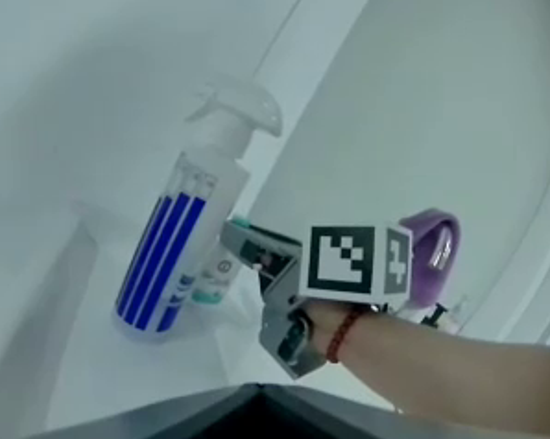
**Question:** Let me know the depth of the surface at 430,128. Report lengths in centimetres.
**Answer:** ~79.1 centimetres

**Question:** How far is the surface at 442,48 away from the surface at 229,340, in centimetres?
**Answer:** ~96.0 centimetres

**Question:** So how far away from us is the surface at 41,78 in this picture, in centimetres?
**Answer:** ~28.3 centimetres

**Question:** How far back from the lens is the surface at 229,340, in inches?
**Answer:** ~12.1 inches

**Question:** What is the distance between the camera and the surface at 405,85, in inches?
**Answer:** ~27.9 inches

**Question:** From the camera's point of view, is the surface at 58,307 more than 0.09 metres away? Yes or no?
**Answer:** Yes

